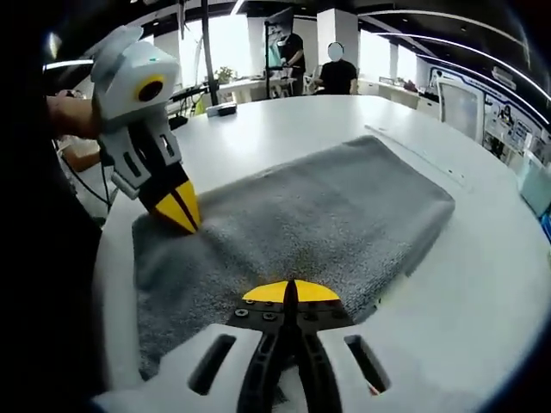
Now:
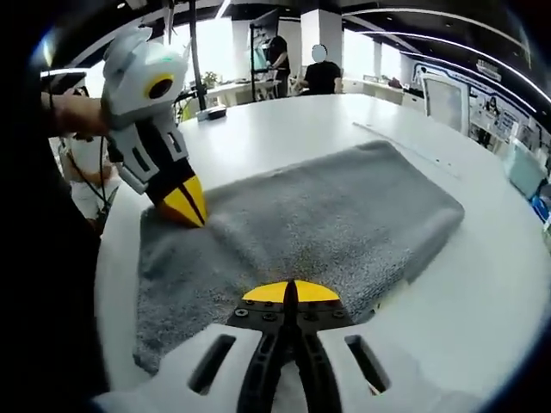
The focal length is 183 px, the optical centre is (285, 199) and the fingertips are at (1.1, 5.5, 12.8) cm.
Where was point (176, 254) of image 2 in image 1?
[172, 262]
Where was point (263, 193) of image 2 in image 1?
[256, 194]
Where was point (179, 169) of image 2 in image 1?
[172, 174]
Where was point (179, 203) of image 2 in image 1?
[171, 209]
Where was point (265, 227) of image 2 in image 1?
[261, 229]
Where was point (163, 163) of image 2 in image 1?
[154, 168]
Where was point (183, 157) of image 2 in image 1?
[176, 162]
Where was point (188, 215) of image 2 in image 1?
[181, 221]
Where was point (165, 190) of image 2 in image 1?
[157, 196]
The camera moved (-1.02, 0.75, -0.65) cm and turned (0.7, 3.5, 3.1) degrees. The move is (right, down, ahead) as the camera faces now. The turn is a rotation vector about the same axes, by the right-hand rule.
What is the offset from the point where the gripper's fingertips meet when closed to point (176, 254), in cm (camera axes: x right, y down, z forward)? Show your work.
In image 1: (172, 262)
Lens distortion: too large to triangulate
Depth by eye ≈ 13.7 cm
Right of the camera ≈ -9.8 cm
Down from the camera ≈ 4.9 cm
Offset = (right, down, depth) - fingertips = (-9.8, 4.9, 13.7) - (1.1, 5.5, 12.8) = (-10.9, -0.6, 0.9) cm
Is that point where the fingertips would close? no
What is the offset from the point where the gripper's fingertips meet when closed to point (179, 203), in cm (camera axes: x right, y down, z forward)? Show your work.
In image 1: (171, 209)
Lens distortion: too large to triangulate
Depth by eye ≈ 15.0 cm
Right of the camera ≈ -10.0 cm
Down from the camera ≈ 0.4 cm
Offset = (right, down, depth) - fingertips = (-10.0, 0.4, 15.0) - (1.1, 5.5, 12.8) = (-11.1, -5.1, 2.2) cm
Is that point where the fingertips would close? no
